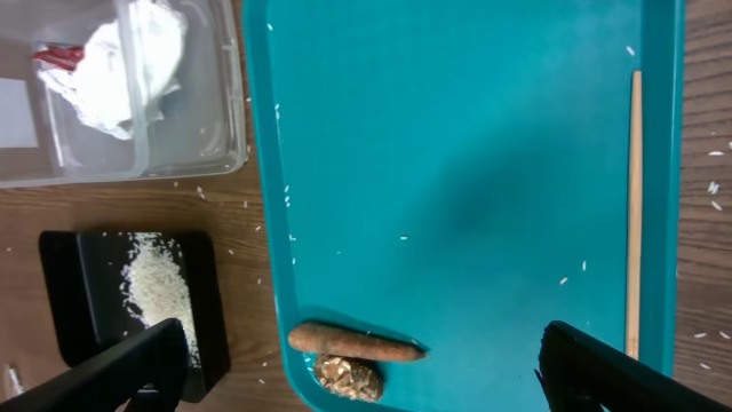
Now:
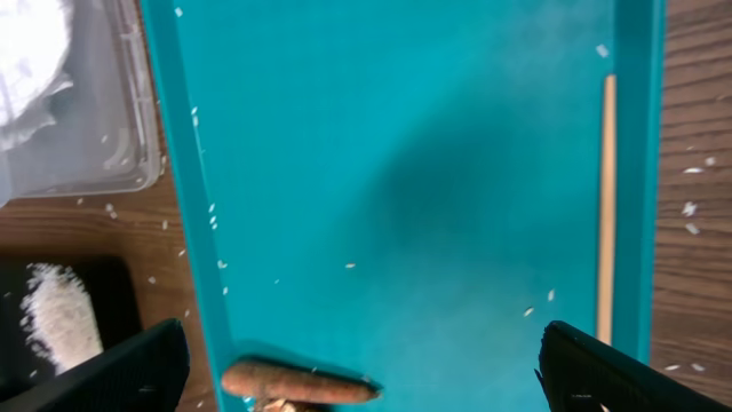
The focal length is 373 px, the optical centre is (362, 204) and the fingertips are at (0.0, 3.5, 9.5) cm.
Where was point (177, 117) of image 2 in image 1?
[264, 113]
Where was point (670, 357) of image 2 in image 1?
[697, 325]
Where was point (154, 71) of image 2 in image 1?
[249, 76]
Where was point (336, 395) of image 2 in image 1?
[388, 353]
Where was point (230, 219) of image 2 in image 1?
[302, 199]
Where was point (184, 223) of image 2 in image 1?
[264, 202]
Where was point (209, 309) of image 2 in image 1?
[280, 276]
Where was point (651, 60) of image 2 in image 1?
[673, 57]
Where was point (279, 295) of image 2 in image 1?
[341, 267]
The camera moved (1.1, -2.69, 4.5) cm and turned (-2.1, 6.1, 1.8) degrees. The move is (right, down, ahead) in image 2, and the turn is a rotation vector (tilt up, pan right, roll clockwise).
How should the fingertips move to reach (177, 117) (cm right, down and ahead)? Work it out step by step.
Same point in image 1: (264, 113)
Lens distortion: small
Without the rotation = (264, 113) rotated by (2.1, -6.1, -1.8) degrees = (216, 99)
Disparity in x = 216 - 177 = 39 px
Pixels from centre = 216 - 362 = -146 px
Depth = (focal length · move right - pixels from centre · move ahead) / disparity = (373 · 1.1 - (-146) · 4.5) / 39 = (410.3 - (-657)) / 39 = 1067.3 / 39 = 27.4 cm
Right of the camera ≈ -13.7 cm
Down from the camera ≈ -6.5 cm
Offset = (right, down, depth) - fingertips = (-13.7, -6.5, 27.4) - (0.0, 3.5, 9.5) = (-13.7, -10.0, 17.9) cm
Would closing now pinch that exact spot? no
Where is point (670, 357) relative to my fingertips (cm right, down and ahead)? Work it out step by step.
Same point in image 1: (697, 325)
Lens distortion: small
Without the rotation = (697, 325) rotated by (2.1, -6.1, -1.8) degrees = (631, 292)
Disparity in y = 292 - 357 = -65 px
Pixels from centre = 292 - 204 = 88 px
Depth = (focal length · move down - pixels from centre · move ahead) / disparity = (373 · (-2.69) - 88 · 4.5) / (-65) = (-1003.37 - 396) / (-65) = -1399.37 / (-65) = 21.5 cm
Right of the camera ≈ 18.0 cm
Down from the camera ≈ 9.0 cm
Offset = (right, down, depth) - fingertips = (18.0, 9.0, 21.5) - (0.0, 3.5, 9.5) = (18.0, 5.5, 12.0) cm
Would closing now pinch that exact spot? no
